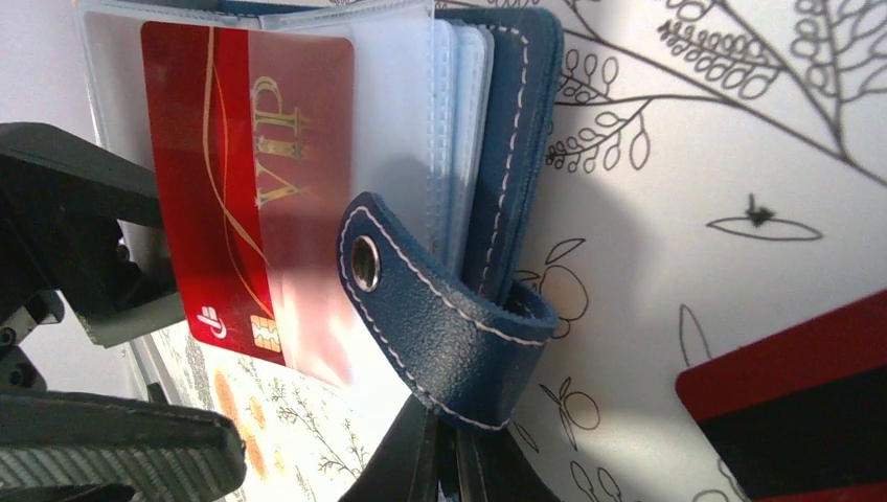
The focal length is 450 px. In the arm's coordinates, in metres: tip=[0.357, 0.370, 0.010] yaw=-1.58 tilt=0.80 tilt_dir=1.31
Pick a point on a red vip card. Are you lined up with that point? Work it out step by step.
Red vip card: pixel (250, 89)
Where the gripper would land, going straight down: (467, 406)
Error right in the image ≈ -0.043 m
Error up in the image ≈ 0.069 m
Image right, in the arm's axes = (cos(yaw), sin(yaw)) = (cos(-1.58), sin(-1.58)) = (-0.009, -1.000)
Image up, in the arm's axes = (-sin(yaw), cos(yaw)) = (1.000, -0.009)
Move = error right × image right + error up × image up = -0.043 × (-0.009, -1.000) + 0.069 × (1.000, -0.009) = (0.069, 0.042) m
Goal = tip + move = (0.357, 0.370) + (0.069, 0.042) = (0.426, 0.412) m
Length of the move = √(0.069² + 0.042²) = 0.081 m
Lined up (within 0.02 m)? 0.081 ≥ 0.02, so no
